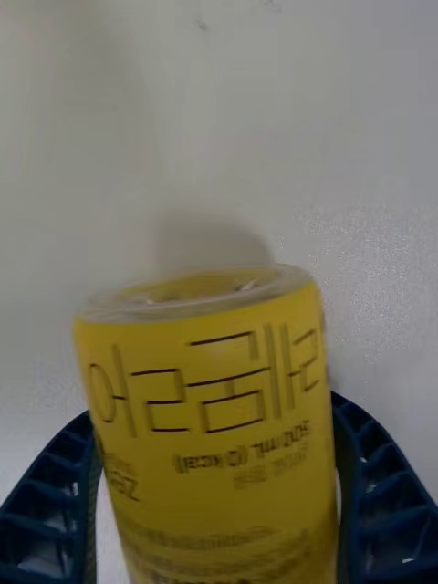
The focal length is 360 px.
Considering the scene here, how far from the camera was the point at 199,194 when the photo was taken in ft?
0.396

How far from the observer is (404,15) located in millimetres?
108

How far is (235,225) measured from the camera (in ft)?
0.398

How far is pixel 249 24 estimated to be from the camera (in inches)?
4.39

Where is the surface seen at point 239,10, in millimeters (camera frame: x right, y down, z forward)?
(7, -89, 111)

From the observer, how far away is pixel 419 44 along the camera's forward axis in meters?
0.109

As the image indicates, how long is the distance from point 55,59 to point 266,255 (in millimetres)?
95

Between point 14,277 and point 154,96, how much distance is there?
8.0 cm

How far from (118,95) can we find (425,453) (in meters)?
0.162

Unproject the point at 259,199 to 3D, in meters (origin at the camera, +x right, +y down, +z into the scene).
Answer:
(0.014, -0.032, 0.120)

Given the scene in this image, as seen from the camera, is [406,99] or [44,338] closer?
[406,99]

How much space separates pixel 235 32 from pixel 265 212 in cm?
5.7

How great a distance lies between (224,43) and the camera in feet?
0.370

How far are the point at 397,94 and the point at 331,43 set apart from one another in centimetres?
2.6

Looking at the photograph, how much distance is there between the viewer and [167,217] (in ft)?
0.402

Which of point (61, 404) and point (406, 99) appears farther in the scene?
point (61, 404)

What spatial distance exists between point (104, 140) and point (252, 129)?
0.162 ft

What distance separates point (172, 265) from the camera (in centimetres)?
12.5

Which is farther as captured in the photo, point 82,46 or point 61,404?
point 61,404

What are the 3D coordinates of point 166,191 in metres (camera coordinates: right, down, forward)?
(-0.017, -0.035, 0.121)

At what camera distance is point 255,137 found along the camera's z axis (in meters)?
0.117
